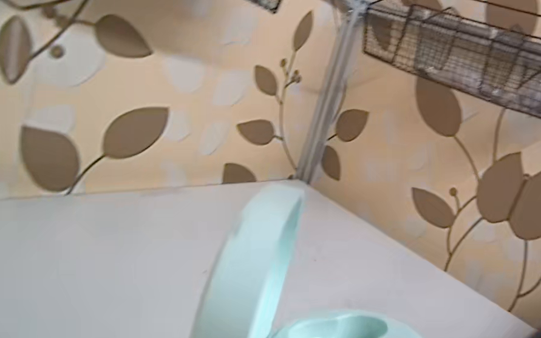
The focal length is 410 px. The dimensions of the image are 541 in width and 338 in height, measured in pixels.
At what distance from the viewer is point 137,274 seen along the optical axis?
504mm

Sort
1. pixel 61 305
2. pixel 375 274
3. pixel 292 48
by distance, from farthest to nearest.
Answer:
pixel 292 48 > pixel 375 274 > pixel 61 305

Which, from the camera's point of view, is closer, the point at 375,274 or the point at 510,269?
the point at 375,274

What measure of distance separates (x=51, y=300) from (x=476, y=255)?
68.5 centimetres

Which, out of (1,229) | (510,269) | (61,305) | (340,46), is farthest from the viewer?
(340,46)

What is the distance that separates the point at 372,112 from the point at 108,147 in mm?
536

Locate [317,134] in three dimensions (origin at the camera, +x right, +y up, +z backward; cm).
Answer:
(12.3, 7.8, -98.6)

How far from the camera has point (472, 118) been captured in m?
0.745

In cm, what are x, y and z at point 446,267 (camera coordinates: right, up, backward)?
(36.6, -19.1, -78.3)

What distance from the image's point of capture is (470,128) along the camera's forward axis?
74.7cm

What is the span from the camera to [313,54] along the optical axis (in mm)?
901

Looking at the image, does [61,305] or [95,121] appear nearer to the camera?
[61,305]

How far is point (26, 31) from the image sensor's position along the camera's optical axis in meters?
0.560

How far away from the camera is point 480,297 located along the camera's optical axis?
2.181ft

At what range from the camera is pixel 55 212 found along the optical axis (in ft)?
1.925

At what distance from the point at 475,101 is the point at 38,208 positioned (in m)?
0.730

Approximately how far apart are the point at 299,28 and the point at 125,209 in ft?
1.540

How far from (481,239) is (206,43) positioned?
610mm

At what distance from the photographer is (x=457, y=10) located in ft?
2.488

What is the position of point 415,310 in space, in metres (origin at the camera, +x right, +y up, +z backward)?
(0.216, -0.197, -0.569)

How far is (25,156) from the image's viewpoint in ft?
2.010

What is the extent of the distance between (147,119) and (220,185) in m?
0.183

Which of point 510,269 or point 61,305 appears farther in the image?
point 510,269
